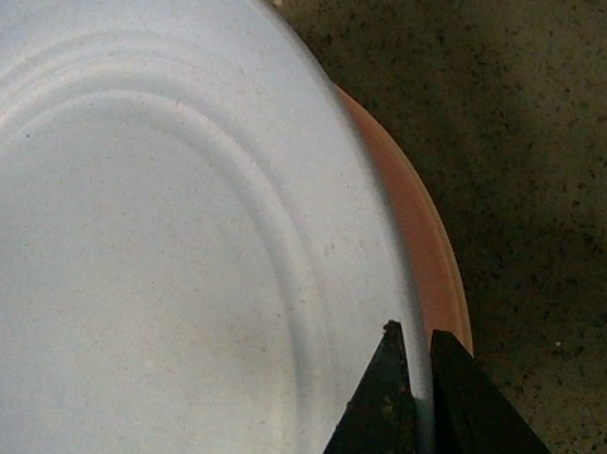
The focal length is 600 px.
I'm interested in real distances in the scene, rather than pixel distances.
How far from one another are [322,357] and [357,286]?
0.020 m

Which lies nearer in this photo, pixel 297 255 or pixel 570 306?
pixel 297 255

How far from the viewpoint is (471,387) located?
0.268 feet

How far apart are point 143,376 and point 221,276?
1.20 inches

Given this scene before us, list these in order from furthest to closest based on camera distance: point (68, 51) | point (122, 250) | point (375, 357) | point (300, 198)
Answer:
point (68, 51), point (122, 250), point (300, 198), point (375, 357)

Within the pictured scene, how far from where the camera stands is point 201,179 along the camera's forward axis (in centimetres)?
13.9

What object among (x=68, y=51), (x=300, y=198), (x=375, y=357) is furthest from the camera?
(x=68, y=51)

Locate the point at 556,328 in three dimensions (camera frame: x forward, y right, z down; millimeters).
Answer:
(165, 72, 29)

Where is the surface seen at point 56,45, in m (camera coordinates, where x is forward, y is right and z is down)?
(0.166, -0.067, -0.049)

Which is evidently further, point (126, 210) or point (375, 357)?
point (126, 210)

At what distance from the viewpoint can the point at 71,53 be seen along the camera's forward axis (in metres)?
0.165

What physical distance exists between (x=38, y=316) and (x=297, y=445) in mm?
77

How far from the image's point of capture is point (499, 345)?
171 millimetres

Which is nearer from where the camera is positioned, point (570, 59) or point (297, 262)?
point (297, 262)

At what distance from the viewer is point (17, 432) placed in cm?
15.9

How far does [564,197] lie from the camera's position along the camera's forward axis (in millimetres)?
172

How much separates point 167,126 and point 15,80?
0.058 m

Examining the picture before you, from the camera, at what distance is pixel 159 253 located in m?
0.140

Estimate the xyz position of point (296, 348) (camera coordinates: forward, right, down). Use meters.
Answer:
(0.126, -0.001, 0.025)

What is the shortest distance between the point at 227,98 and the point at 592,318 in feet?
0.378

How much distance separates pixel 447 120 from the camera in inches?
7.65

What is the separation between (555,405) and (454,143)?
85 millimetres

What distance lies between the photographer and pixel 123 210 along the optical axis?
14.7cm
